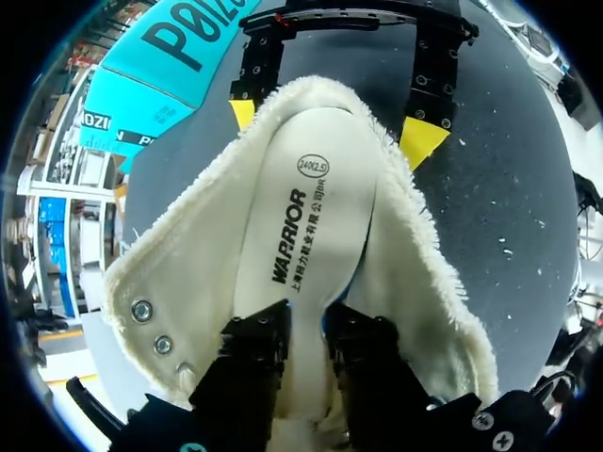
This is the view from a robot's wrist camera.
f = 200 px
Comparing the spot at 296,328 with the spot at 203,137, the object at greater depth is the spot at 203,137.
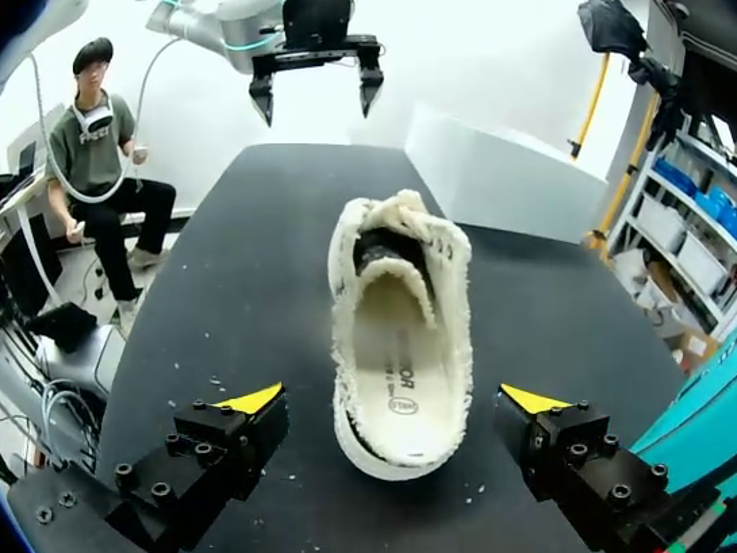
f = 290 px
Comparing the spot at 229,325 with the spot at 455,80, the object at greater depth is the spot at 455,80.
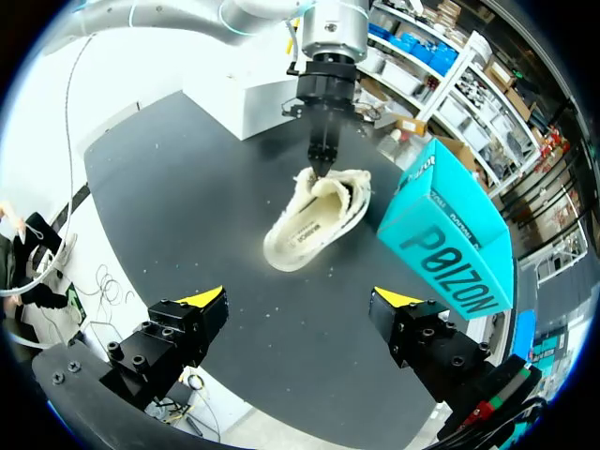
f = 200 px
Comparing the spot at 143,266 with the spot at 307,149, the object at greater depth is the spot at 307,149.
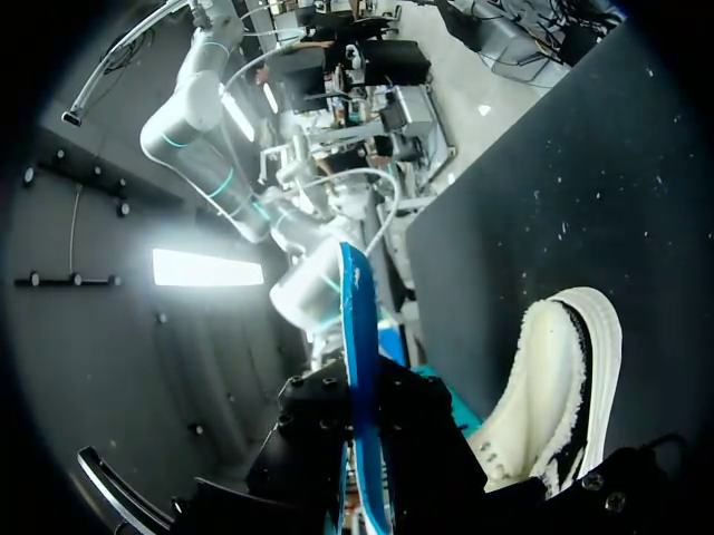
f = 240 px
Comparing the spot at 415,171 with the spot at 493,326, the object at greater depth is the spot at 415,171.
